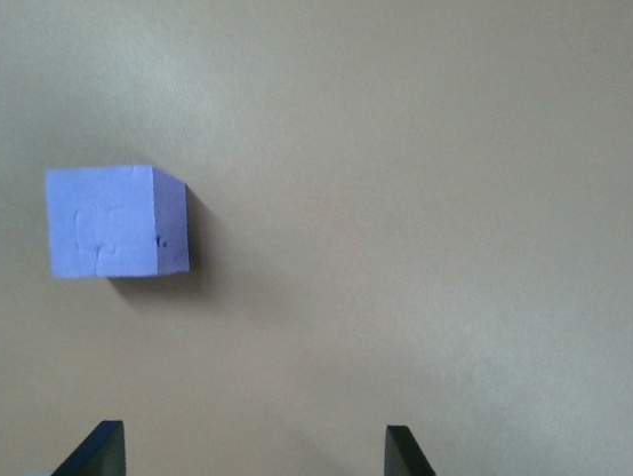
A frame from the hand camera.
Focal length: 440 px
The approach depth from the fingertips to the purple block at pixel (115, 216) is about 7.9 centimetres.
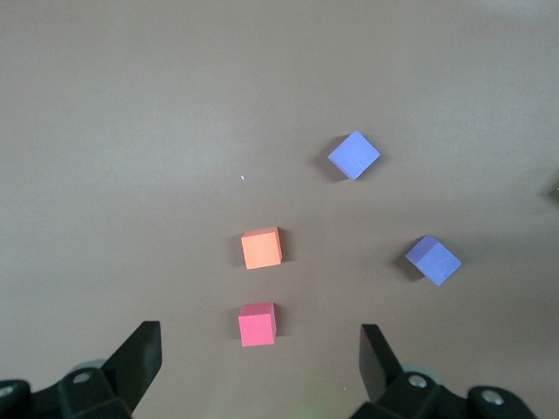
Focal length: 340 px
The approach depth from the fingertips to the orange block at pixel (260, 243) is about 43.8 centimetres.
